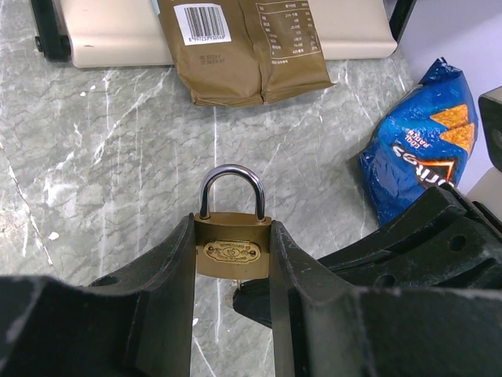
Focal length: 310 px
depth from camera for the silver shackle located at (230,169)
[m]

0.134 m

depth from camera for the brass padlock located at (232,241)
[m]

0.142 m

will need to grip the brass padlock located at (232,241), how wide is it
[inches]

1.4 in

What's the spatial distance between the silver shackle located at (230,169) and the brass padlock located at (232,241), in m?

0.034 m

